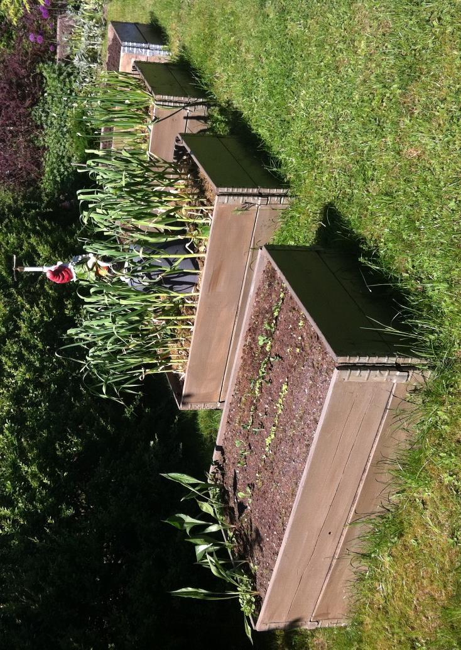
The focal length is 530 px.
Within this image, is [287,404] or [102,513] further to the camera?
[102,513]

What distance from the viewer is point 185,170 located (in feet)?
11.6

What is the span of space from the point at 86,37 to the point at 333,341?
6.66 meters

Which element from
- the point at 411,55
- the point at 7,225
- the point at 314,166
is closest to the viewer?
the point at 411,55

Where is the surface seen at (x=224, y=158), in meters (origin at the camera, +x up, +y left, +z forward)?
(1.00, 0.04, 3.20)

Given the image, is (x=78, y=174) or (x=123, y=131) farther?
(x=78, y=174)

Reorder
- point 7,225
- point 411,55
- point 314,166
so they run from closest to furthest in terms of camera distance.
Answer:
1. point 411,55
2. point 314,166
3. point 7,225

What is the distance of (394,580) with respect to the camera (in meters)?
2.33

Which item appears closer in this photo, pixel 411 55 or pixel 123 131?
pixel 411 55

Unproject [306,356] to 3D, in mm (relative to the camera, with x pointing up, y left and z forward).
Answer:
(-132, -317, 2197)

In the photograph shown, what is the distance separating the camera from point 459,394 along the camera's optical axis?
206 centimetres

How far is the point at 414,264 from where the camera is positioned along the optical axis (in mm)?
2256

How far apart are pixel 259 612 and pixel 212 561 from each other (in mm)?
314

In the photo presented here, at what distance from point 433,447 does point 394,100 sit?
4.89ft

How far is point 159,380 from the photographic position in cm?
529

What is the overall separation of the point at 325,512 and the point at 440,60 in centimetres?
187

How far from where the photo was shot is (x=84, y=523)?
4.02 metres

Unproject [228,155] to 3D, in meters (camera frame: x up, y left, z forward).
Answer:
(1.04, 0.01, 3.24)

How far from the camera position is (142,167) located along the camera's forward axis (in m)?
3.18

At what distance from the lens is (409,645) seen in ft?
7.37

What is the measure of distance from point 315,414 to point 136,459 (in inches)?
102

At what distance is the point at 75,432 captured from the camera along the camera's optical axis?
462cm

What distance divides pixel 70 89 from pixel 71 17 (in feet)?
3.05
